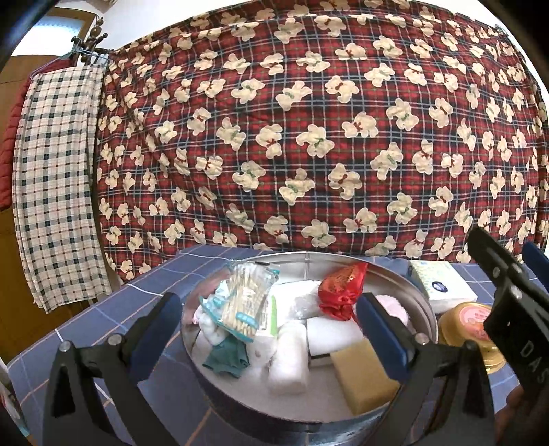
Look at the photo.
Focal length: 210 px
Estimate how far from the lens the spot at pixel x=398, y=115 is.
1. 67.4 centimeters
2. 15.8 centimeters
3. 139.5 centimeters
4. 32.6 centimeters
4
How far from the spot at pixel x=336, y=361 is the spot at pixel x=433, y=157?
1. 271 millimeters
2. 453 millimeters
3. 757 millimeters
2
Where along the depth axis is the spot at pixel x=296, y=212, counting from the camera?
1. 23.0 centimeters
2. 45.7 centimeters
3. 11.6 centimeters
2
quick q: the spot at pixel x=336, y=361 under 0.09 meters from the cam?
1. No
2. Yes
1
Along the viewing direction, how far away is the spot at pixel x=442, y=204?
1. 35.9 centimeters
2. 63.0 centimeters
1
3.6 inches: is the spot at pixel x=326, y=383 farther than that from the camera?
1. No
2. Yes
2
